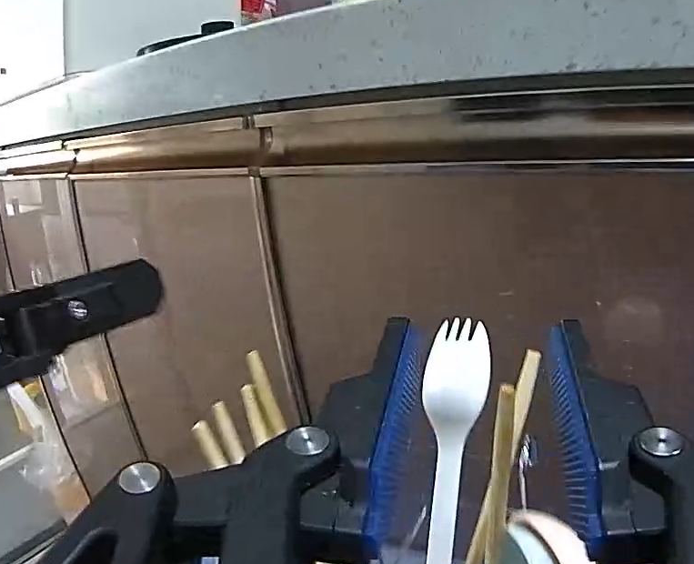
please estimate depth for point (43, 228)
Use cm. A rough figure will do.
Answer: about 55 centimetres
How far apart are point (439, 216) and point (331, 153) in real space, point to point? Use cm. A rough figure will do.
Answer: about 7 centimetres
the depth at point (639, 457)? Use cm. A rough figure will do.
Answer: about 8 centimetres
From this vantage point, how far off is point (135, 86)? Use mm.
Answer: about 362 millimetres
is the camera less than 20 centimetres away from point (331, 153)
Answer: no
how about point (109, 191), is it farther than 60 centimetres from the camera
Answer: no
